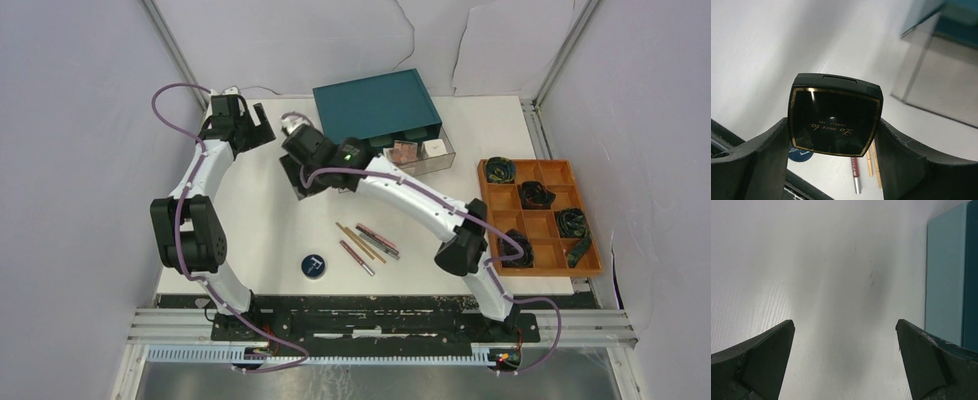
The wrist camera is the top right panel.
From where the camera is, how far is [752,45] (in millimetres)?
354

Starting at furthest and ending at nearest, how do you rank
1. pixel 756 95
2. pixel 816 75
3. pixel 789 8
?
pixel 756 95
pixel 789 8
pixel 816 75

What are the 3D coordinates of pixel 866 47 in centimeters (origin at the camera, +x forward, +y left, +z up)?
(35.1, -4.2, 10.2)

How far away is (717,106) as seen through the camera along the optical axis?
0.372 metres

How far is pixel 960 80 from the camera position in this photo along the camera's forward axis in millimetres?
357

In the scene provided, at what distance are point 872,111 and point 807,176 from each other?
1.061 feet

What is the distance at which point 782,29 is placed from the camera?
1.143ft

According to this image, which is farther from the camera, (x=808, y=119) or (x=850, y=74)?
(x=850, y=74)

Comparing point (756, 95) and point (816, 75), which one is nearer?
point (816, 75)

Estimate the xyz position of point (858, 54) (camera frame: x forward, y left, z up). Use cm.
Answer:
(35.3, -2.8, 8.9)

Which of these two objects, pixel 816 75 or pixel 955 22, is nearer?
pixel 816 75

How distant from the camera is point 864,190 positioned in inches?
15.44

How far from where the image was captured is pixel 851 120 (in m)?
0.129

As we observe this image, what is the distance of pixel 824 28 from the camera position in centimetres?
34.7

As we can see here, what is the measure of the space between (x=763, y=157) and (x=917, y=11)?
1.152 ft

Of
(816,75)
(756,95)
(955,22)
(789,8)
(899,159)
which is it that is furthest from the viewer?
(756,95)

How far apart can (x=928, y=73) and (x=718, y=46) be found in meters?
0.425

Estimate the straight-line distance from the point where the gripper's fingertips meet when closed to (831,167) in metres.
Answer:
0.270

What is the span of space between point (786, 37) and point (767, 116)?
0.168 m

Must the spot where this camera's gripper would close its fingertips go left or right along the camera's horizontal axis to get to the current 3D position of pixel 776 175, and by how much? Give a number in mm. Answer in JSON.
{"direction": "left", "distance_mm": 29}

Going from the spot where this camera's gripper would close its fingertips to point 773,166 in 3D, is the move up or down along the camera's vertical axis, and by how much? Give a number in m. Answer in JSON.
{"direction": "down", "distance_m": 0.018}

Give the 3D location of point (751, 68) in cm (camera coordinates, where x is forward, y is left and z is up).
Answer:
(36.0, 19.1, 6.5)

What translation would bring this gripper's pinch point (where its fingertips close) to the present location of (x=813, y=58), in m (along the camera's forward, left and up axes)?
(0.206, 0.052, 0.100)

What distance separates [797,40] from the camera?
0.351 metres

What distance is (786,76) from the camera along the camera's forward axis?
361 millimetres

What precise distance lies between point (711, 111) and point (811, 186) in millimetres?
275
